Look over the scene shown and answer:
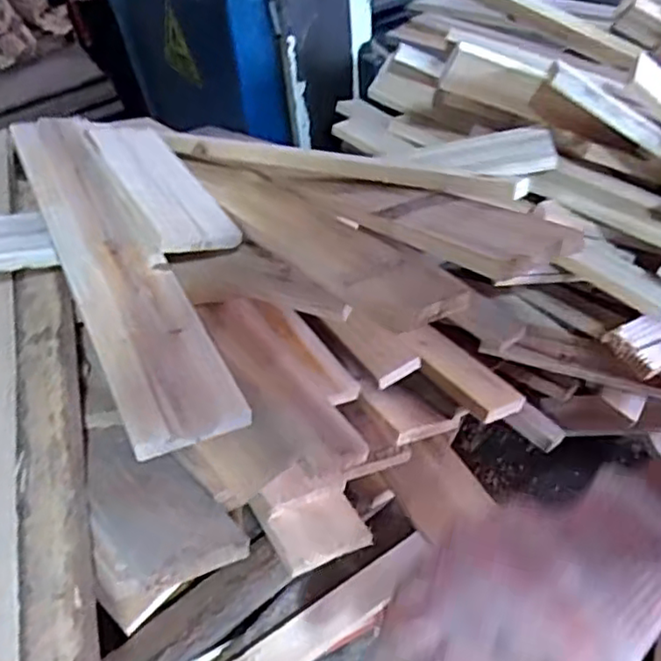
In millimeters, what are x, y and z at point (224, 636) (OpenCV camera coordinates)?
(-90, 260, 547)

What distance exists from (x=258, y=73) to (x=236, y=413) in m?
0.560

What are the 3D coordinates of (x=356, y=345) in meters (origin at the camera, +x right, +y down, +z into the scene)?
(0.022, 0.013, 0.555)

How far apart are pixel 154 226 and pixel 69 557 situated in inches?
9.51

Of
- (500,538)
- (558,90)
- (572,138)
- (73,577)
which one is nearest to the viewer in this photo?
(500,538)

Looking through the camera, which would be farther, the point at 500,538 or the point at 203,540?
the point at 203,540

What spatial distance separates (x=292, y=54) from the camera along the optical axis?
79.9cm

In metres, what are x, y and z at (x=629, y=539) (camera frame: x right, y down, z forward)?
(0.141, 0.099, 0.304)

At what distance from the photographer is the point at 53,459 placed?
43.4 centimetres

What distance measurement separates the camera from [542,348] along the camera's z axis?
0.610 m

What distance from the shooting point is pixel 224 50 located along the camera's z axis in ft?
2.624

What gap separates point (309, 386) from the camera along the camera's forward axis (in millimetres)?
515

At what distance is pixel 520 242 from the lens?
396mm

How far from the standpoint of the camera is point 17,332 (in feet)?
1.672

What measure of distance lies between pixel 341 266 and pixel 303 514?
0.194m

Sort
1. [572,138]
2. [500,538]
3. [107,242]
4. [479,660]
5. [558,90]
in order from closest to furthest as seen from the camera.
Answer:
[479,660]
[500,538]
[107,242]
[558,90]
[572,138]

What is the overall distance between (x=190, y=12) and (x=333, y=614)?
0.730 m

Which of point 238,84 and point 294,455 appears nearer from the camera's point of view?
point 294,455

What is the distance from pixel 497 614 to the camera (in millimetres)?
280

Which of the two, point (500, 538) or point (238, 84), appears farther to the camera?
point (238, 84)

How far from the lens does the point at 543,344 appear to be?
2.006 feet

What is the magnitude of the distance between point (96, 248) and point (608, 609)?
1.323ft

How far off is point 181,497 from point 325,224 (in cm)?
23.8
